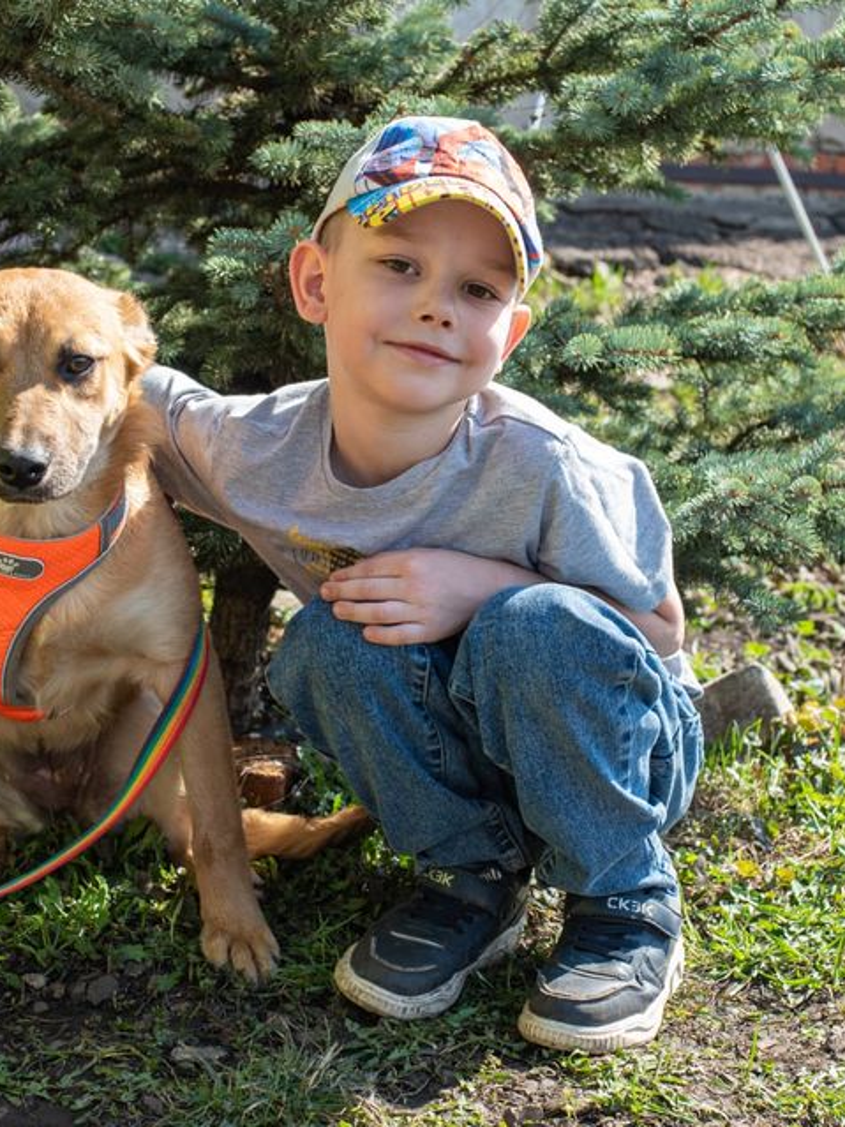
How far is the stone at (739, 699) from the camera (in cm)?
411.3
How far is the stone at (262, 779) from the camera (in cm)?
376.0
